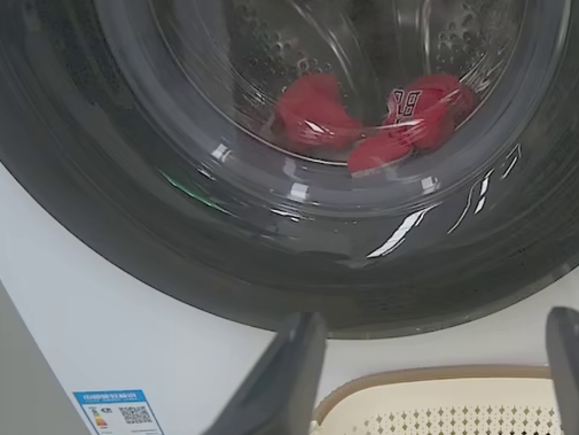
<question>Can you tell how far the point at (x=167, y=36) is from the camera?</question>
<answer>Approx. 47.2 cm.</answer>
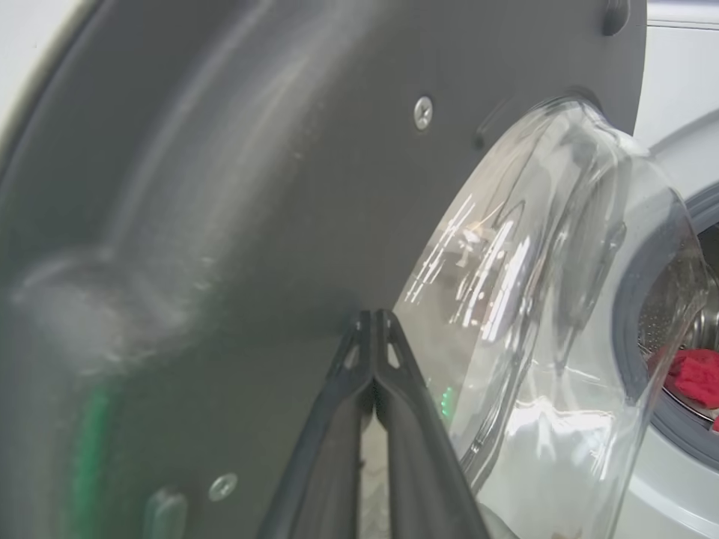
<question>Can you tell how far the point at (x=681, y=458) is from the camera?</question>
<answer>Approx. 40.0 cm.</answer>
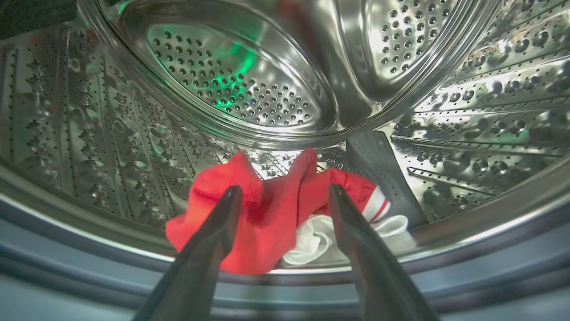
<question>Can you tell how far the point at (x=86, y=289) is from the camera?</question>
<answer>Approx. 12.1 cm.</answer>
